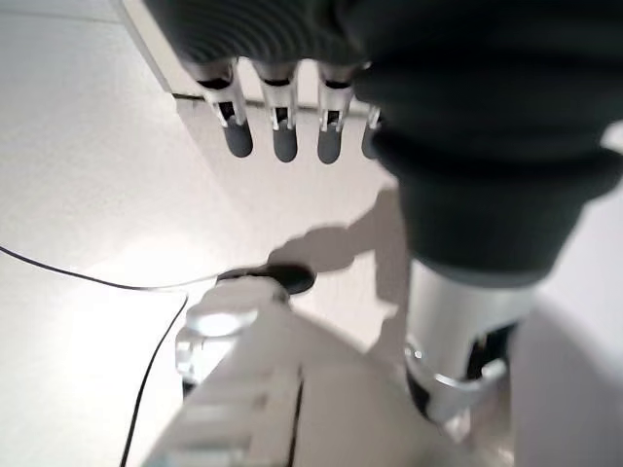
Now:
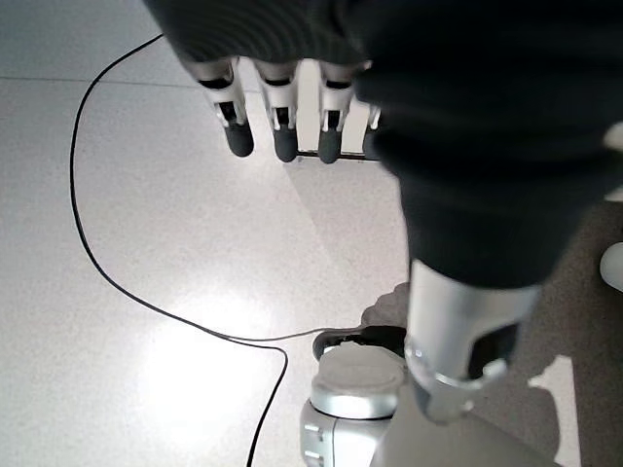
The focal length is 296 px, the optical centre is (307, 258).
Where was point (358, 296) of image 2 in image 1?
[261, 239]
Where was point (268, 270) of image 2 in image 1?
[165, 221]
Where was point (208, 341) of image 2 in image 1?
[105, 292]
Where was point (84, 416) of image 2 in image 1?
out of view
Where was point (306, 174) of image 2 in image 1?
[202, 121]
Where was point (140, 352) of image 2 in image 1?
[33, 310]
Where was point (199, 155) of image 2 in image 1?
[76, 96]
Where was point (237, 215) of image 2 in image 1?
[126, 164]
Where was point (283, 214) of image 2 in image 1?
[178, 163]
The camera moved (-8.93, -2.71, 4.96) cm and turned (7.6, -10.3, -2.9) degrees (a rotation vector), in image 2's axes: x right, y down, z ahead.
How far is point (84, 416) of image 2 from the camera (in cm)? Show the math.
Match in image 1: out of view, so can't triangulate
Estimated depth ~ 55.9 cm
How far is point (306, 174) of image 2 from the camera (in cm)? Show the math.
Match in image 1: (202, 121)
Lens distortion: small
Corrected for the turn = (202, 121) rotated by (-7.6, 10.3, 2.9) degrees = (268, 168)
Shift in x = 268 - 306 = -38 px
Pixels from centre = 268 - 307 = -39 px
Depth = (focal length * move right - pixels from centre * move ahead) / shift = (296 * (-8.93) - (-39) * 4.96) / (-38) = (-2643.28 - (-193.44)) / (-38) = -2449.84 / (-38) = 64.5 cm
